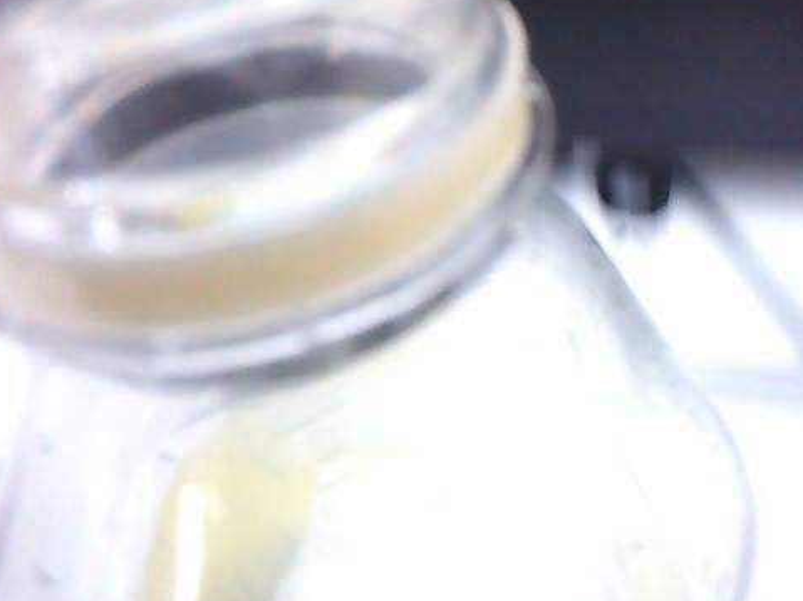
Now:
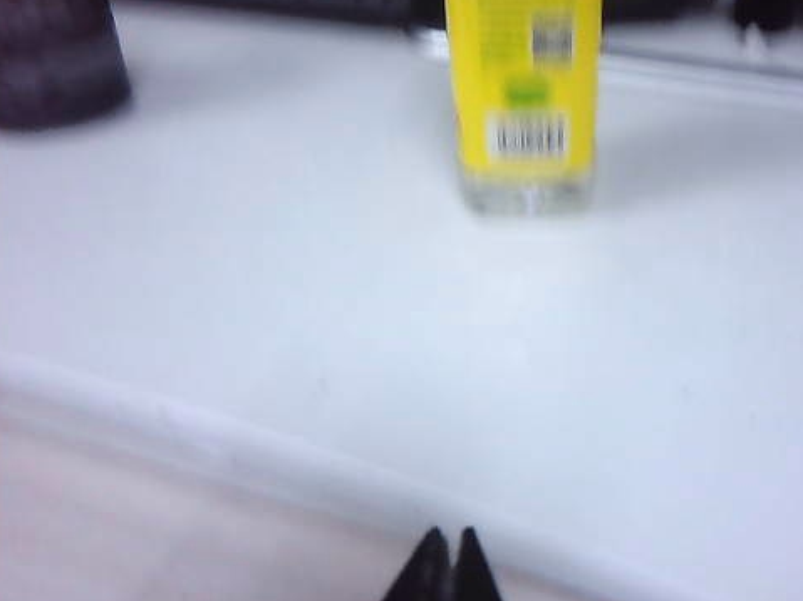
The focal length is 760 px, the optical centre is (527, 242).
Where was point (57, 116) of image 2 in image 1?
out of view
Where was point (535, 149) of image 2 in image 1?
out of view
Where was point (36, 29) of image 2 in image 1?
out of view
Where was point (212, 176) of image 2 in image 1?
out of view
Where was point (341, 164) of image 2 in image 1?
out of view
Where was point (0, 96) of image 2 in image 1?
out of view
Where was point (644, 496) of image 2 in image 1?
out of view
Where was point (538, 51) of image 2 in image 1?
out of view
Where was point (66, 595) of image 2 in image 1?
out of view
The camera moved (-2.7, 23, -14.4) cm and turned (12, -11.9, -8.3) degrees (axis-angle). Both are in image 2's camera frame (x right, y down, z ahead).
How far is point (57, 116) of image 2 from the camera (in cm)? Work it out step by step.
Same point in image 1: out of view, so can't triangulate
Estimated depth ≈ 36.8 cm
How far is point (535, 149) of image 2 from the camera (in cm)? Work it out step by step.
Same point in image 1: out of view, so can't triangulate
Estimated depth ≈ 29.3 cm
